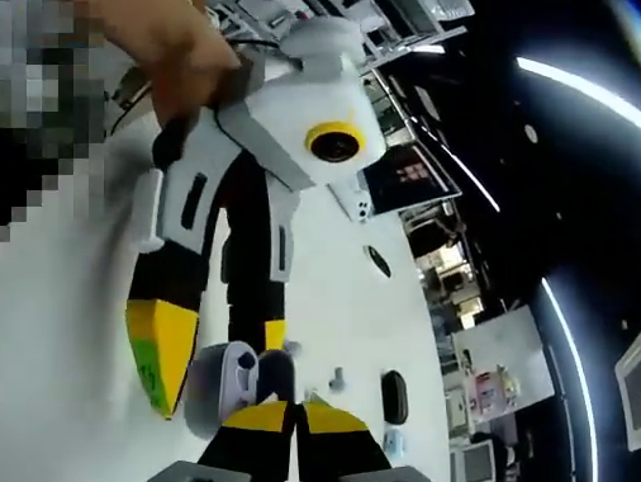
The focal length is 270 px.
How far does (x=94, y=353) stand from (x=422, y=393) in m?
0.673

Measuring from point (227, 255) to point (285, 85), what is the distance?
100 mm

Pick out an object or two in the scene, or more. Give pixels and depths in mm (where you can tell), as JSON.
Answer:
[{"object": "white table", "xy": [44, 424]}, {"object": "earbud case", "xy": [236, 387], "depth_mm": 103}]

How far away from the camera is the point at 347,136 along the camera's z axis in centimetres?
11.9

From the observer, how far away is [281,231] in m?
0.159

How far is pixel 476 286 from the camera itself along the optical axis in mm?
4933

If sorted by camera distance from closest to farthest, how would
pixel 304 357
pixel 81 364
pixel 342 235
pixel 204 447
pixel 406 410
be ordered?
pixel 81 364
pixel 204 447
pixel 304 357
pixel 406 410
pixel 342 235

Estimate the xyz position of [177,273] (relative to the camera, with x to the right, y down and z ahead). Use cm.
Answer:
(-5.6, 1.2, 9.4)

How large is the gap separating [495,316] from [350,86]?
553.0 cm

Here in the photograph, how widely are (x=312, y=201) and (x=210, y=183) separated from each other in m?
0.320

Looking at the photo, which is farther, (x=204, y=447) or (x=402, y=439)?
(x=402, y=439)

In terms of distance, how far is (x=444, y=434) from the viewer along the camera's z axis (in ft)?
2.099

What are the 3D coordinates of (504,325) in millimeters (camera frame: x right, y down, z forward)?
(3457, 1410, 3907)

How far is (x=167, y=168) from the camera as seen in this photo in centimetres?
9.8

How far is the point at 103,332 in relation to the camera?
98mm

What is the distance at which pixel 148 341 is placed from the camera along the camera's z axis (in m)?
0.083

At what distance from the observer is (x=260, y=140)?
0.401 feet
